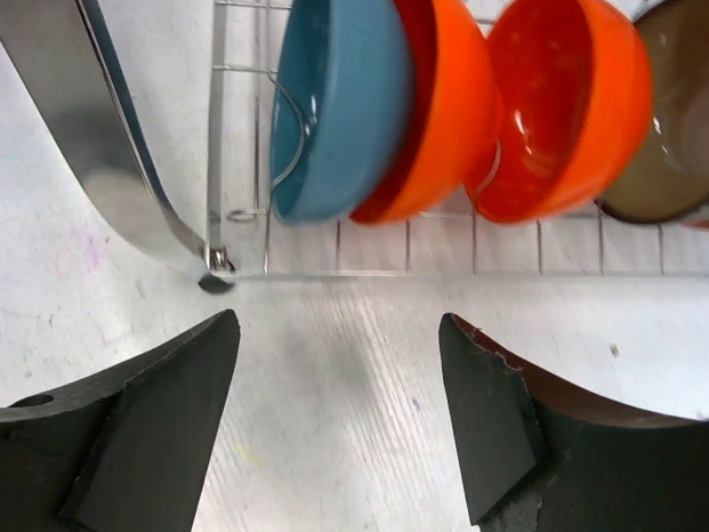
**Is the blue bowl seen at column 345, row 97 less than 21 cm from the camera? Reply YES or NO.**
YES

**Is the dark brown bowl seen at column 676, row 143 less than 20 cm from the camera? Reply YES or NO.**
NO

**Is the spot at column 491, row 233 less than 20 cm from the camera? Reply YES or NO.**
NO

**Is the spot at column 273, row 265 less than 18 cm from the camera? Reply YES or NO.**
NO

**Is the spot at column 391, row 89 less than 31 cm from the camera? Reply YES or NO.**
YES

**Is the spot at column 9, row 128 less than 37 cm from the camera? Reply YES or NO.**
YES

